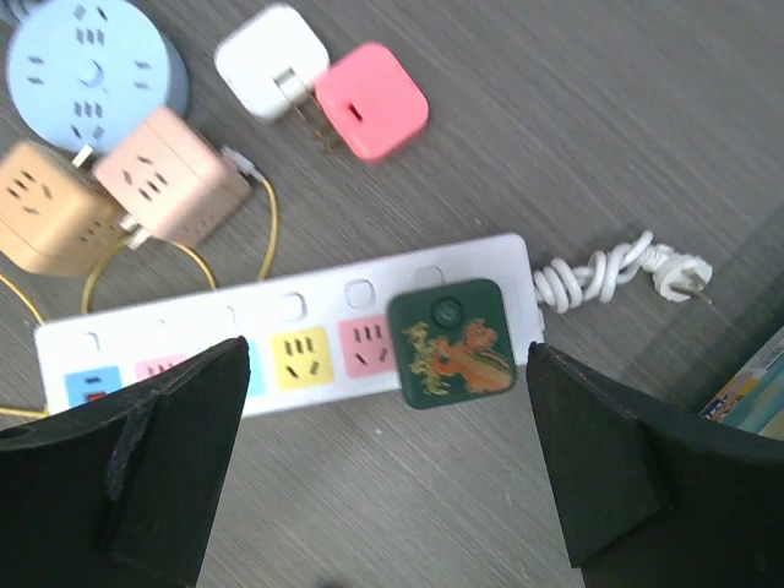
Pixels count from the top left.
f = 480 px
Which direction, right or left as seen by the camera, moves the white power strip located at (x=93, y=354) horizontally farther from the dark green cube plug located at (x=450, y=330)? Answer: Left.
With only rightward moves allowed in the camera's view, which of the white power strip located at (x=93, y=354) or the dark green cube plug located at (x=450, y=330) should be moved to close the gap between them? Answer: The white power strip.
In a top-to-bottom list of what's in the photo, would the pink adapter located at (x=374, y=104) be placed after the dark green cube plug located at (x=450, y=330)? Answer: No.
